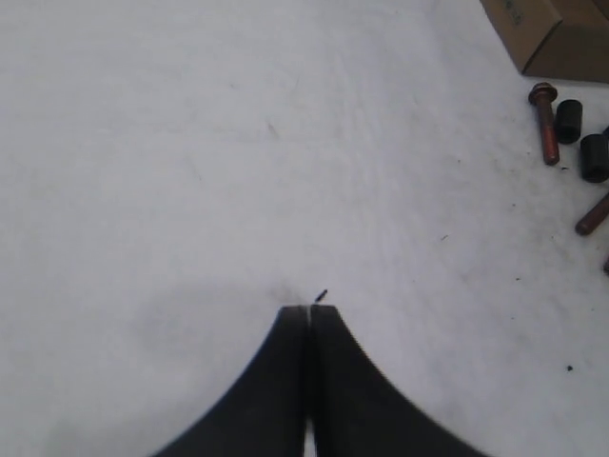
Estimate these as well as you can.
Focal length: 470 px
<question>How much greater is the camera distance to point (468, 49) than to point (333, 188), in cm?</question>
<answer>With point (333, 188) set to zero depth, point (468, 49) sits at 12.6 centimetres.</answer>
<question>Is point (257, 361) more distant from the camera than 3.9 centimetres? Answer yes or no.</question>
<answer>Yes.</answer>
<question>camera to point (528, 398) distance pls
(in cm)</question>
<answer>Judging by eye, point (528, 398) is 22.6 centimetres from the camera.</answer>
